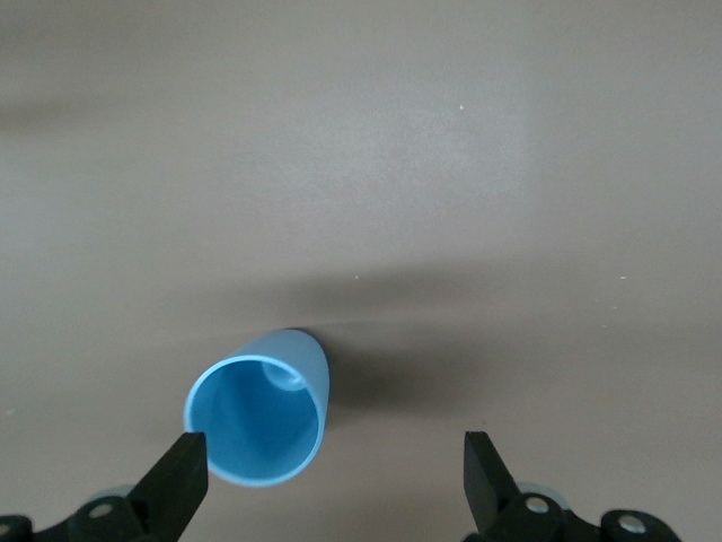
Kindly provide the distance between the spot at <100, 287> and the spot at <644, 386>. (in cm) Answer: 43.7 centimetres
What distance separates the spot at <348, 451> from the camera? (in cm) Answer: 36.2 centimetres
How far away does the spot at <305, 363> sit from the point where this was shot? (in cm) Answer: 27.9 centimetres
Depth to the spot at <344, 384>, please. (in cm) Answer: 35.1 centimetres
